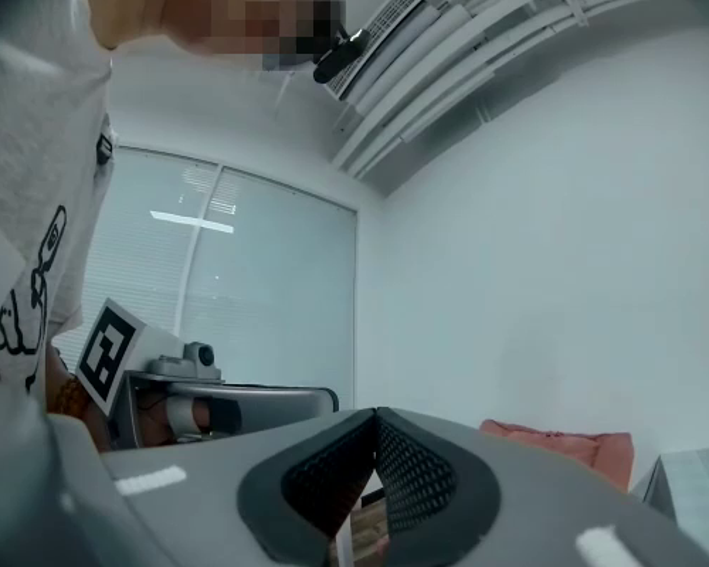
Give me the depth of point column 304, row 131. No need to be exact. 1.8 m
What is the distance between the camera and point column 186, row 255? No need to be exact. 1.1 m
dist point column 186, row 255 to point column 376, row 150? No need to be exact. 1.6 m
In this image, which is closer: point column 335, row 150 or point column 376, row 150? point column 376, row 150
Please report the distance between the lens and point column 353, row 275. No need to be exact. 1.7 m
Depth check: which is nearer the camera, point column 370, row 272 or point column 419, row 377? point column 419, row 377
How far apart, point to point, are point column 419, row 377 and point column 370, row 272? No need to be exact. 0.9 m
